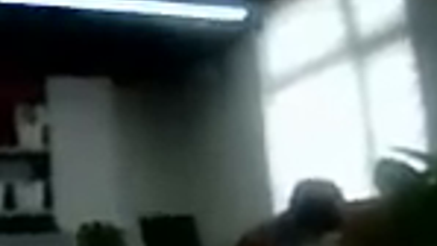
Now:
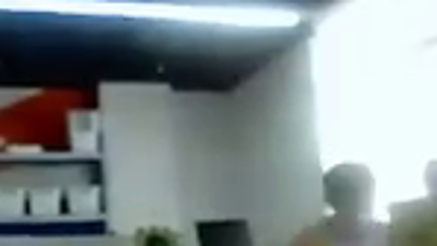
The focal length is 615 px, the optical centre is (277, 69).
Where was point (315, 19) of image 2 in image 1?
[263, 12]
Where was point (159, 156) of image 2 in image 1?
[104, 151]
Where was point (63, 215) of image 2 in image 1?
[7, 210]
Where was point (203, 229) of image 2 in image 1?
[148, 226]
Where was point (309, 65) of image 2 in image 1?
[256, 60]
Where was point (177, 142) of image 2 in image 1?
[122, 136]
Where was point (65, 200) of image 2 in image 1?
[10, 195]
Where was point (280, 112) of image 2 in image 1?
[226, 108]
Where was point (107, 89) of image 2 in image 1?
[53, 82]
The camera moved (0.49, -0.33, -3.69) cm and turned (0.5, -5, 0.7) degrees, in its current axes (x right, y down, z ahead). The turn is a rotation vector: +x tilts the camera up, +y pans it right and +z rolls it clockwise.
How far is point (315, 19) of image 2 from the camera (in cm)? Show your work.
Match in image 1: (263, 12)
Lens distortion: small
With the camera's turn undone = (263, 12) rotated by (-0.5, 5, -0.7) degrees = (316, 17)
Shift in y = 17 − 19 = -2 px, too small to triangulate
Estimated depth ≈ 496.3 cm
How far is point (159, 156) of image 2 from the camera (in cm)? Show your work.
Match in image 1: (104, 151)
Lens distortion: too large to triangulate
Estimated depth ≈ 573.0 cm
